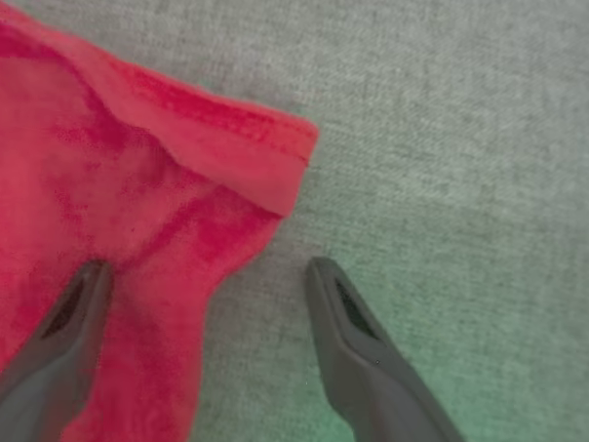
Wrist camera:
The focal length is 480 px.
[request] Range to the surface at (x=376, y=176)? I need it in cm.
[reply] 13.0cm, roughly.
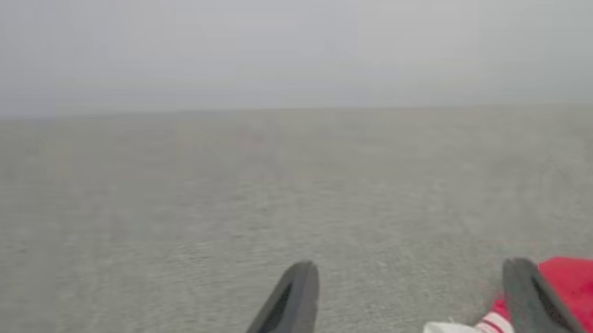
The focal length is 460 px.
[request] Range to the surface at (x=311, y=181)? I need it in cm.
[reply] 30.1cm, roughly.
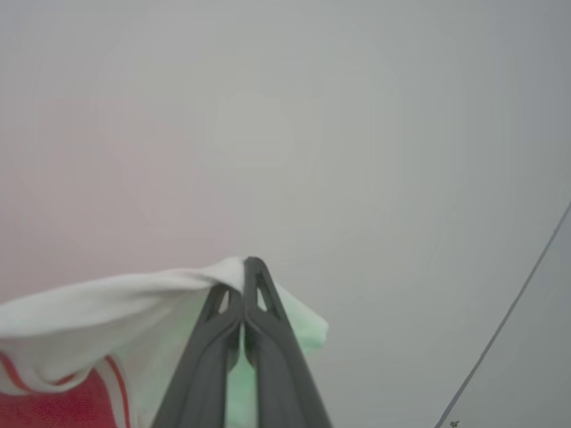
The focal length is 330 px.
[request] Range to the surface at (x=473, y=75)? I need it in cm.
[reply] 37.6cm, roughly.
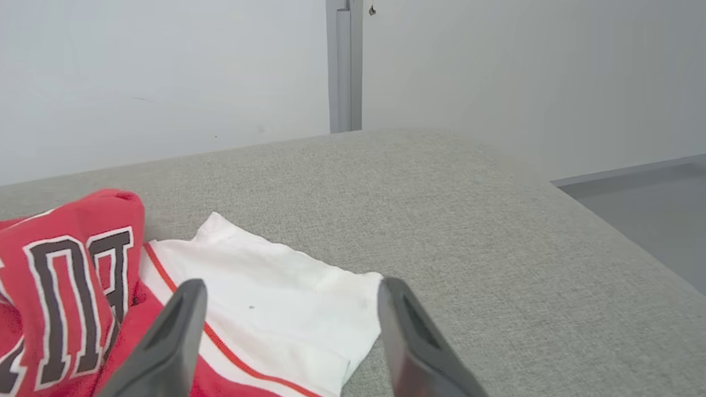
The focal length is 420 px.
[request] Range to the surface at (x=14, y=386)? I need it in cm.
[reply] 13.1cm, roughly.
